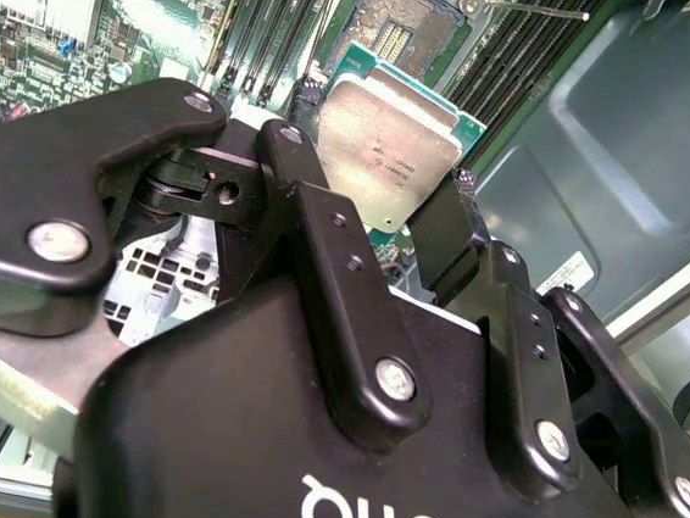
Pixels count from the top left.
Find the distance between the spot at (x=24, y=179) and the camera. Approximately 6.7 cm
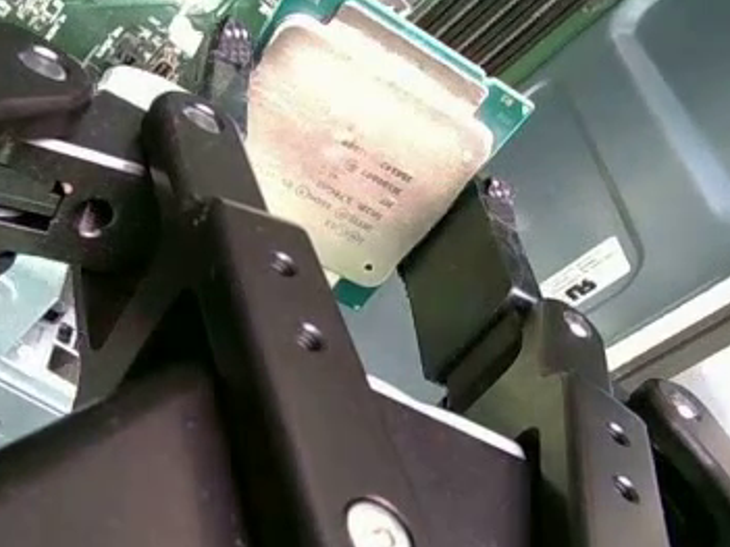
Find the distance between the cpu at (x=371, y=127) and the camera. Approximately 14.5 cm
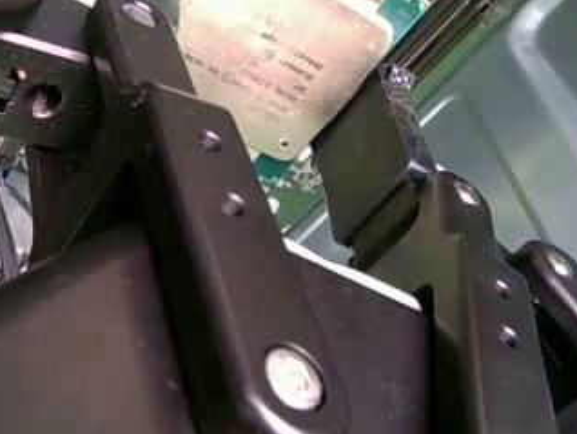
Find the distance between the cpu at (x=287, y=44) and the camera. Approximately 14.3 cm
